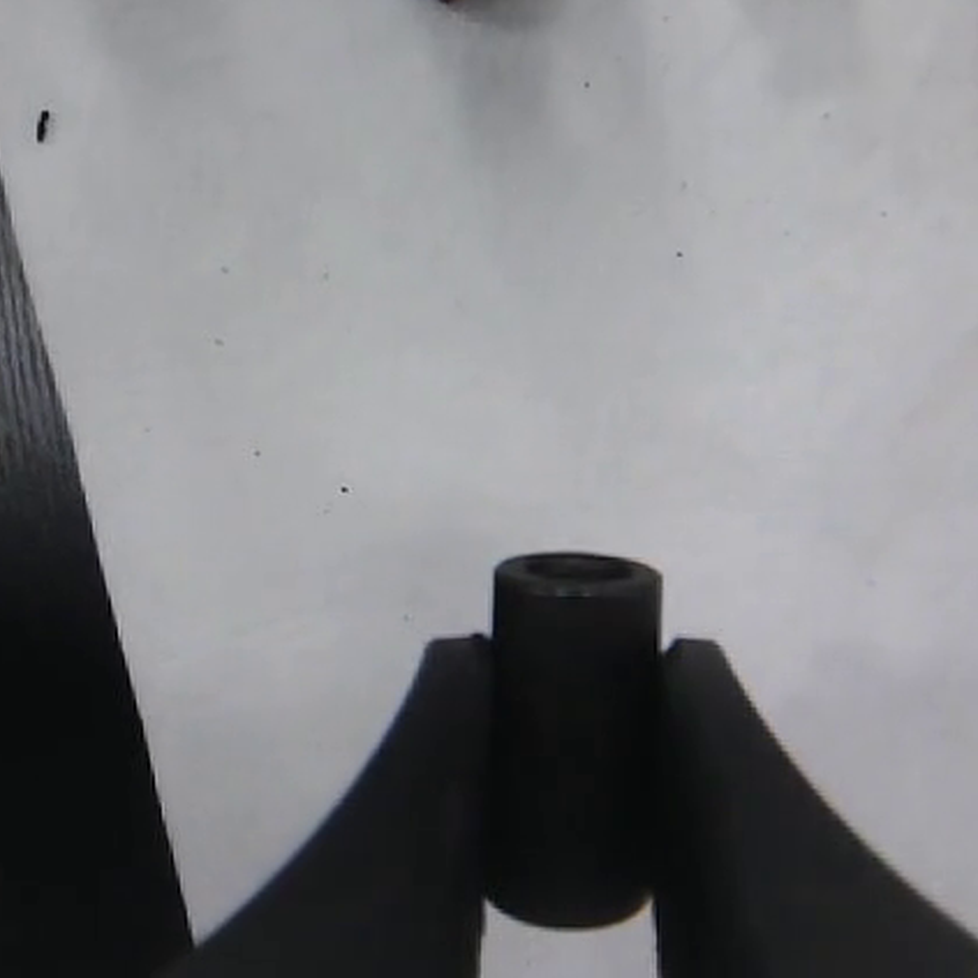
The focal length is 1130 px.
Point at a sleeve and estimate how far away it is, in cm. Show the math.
Position in the image: (576, 761)
Endpoints: (570, 928), (578, 554)
Size in pixels = √((578 − 570)² + (928 − 554)²) = 374 px
Physical size ≈ 3.5 cm
Distance = focal length × physical size / size in pixels = 1130 × 3.5 / 374 = 10.6 cm
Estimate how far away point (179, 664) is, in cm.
28.6
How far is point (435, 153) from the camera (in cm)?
30.0
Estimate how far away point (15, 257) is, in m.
0.290
